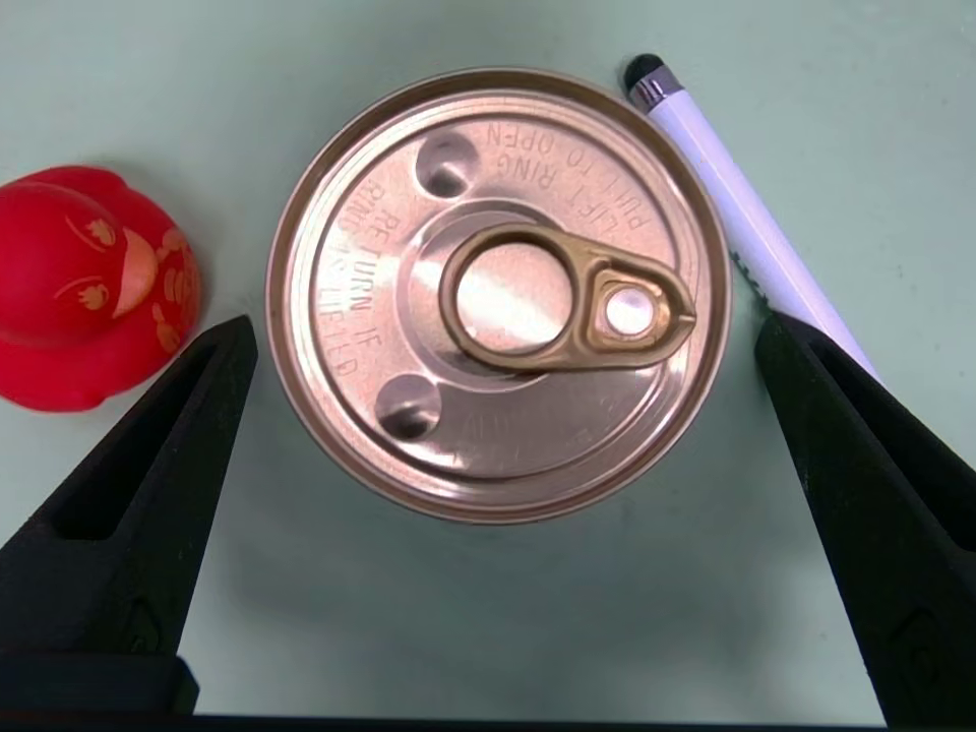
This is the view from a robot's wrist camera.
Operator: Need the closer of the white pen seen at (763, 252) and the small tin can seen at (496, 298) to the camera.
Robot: the small tin can
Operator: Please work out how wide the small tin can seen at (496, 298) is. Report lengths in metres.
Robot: 0.069 m
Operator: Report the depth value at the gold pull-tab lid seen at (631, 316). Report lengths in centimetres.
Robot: 9.6 cm
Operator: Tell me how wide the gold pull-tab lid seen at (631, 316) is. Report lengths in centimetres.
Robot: 2.0 cm
